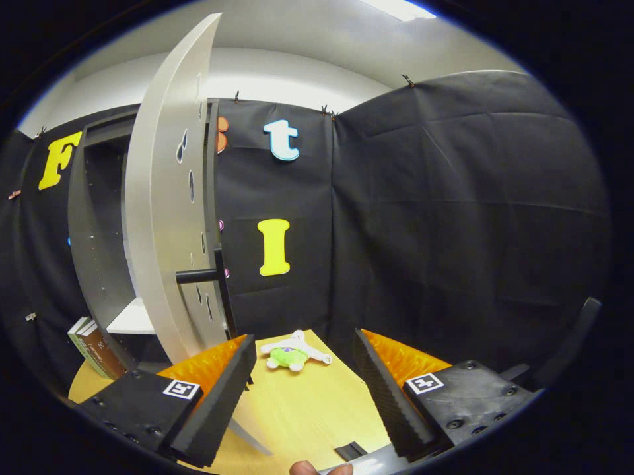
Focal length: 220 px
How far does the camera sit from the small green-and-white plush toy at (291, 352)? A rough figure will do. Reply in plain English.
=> From where the picture was taken, the small green-and-white plush toy at (291, 352) is about 0.70 metres away.
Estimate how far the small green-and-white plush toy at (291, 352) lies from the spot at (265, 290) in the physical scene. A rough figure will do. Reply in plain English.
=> A straight line from the spot at (265, 290) to the small green-and-white plush toy at (291, 352) would be 0.55 metres long.
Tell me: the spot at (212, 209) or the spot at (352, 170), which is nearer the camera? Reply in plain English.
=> Looking at the spot at (212, 209) and the spot at (352, 170), the camera sits closer to the spot at (212, 209).
